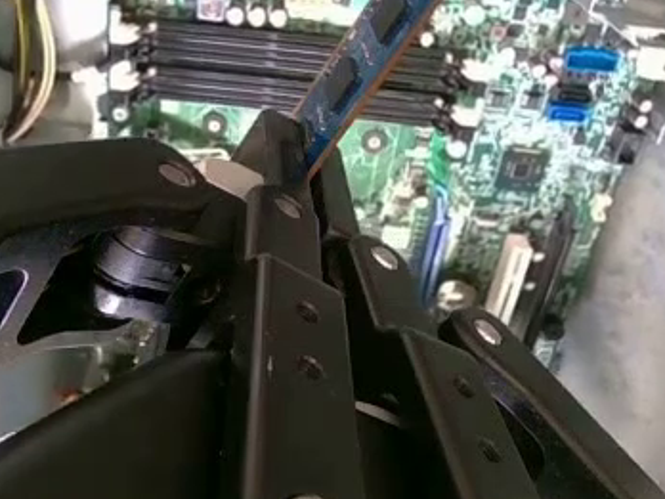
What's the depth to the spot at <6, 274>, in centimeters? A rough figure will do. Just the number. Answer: 9
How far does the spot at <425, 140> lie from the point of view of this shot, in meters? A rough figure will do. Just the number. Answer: 0.36
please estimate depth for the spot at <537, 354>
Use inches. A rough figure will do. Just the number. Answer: 17
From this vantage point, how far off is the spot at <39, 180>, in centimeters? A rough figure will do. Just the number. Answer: 9
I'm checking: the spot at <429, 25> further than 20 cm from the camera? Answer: yes
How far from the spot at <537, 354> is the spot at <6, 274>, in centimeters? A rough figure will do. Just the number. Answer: 38
